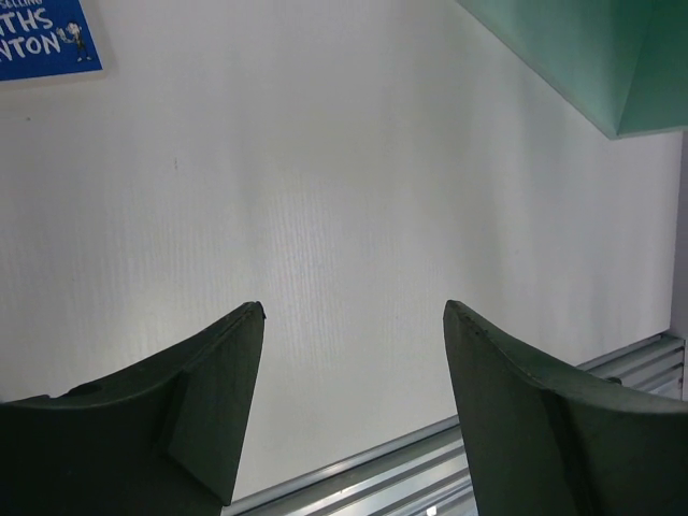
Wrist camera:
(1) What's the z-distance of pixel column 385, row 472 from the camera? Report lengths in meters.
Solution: Somewhere near 0.424 meters.
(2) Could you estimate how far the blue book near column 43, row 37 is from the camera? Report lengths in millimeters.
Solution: 233 millimeters, roughly.
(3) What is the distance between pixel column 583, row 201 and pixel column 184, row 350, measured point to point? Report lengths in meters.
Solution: Looks like 0.564 meters.
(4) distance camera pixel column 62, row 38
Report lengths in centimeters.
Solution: About 23.7 centimeters.
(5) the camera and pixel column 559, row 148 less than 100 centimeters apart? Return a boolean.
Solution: true
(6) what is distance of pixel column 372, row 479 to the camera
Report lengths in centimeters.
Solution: The depth is 41.7 centimeters.
